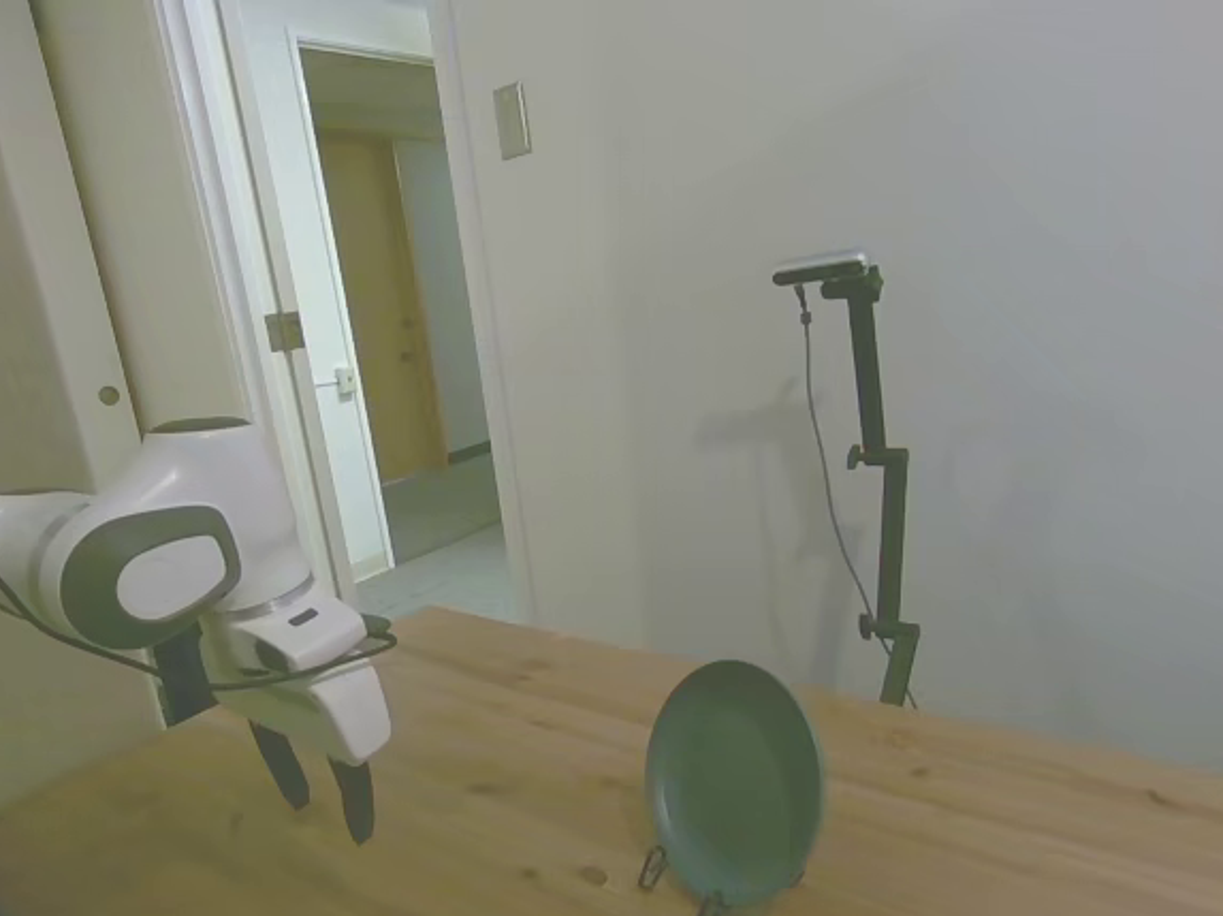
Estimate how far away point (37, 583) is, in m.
0.522
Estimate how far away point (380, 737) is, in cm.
61.2
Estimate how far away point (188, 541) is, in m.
0.530
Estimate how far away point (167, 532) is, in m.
0.523
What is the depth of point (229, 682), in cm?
68.9
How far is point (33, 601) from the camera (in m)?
0.534
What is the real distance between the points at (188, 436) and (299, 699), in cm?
20.8
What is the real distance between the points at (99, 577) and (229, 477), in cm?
10.6
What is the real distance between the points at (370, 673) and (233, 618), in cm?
10.4
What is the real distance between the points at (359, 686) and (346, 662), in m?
0.019
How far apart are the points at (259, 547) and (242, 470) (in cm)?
5.5
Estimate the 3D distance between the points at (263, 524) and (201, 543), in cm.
5.5
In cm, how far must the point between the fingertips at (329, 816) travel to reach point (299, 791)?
4.1
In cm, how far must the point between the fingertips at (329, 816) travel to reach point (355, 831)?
5.1
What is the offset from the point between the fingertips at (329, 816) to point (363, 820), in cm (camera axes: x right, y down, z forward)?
3.7, -0.9, -3.5
